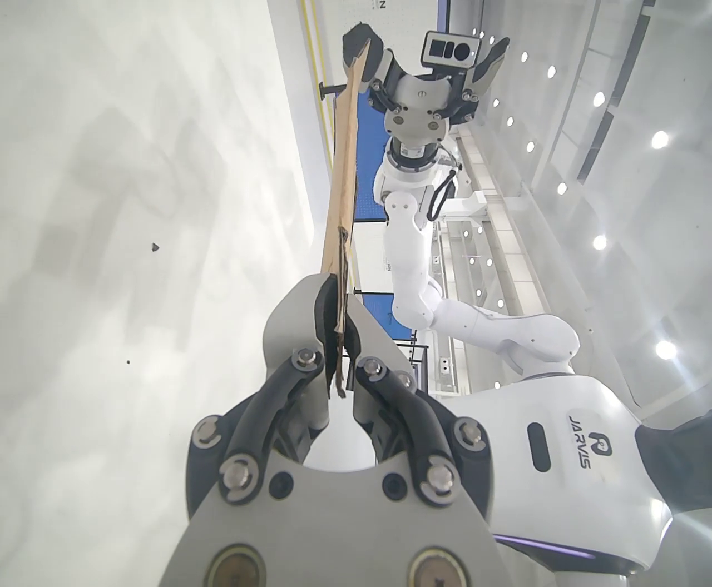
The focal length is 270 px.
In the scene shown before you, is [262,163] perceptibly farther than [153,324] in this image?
Yes

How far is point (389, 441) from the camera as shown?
8.0cm

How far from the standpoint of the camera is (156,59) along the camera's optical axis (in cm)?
21.8

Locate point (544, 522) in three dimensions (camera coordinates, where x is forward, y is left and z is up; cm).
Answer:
(33.4, -28.0, -30.7)

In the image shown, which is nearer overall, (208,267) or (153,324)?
(153,324)

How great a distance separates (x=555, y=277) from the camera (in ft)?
15.477

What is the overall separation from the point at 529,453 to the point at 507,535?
0.418ft

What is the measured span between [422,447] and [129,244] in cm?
25.8

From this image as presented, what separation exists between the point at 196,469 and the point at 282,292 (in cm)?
47.4

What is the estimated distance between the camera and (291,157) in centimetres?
53.4

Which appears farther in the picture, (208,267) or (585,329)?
(585,329)

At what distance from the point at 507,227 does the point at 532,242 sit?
659 millimetres

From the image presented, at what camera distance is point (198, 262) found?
0.967 feet

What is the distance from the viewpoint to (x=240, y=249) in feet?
1.234

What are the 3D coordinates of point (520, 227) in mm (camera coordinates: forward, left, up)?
(5544, -3839, 1507)

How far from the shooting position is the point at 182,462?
0.910ft

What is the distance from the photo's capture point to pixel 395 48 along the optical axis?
210.7cm

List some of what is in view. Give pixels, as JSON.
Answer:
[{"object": "carton", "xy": [346, 167]}]
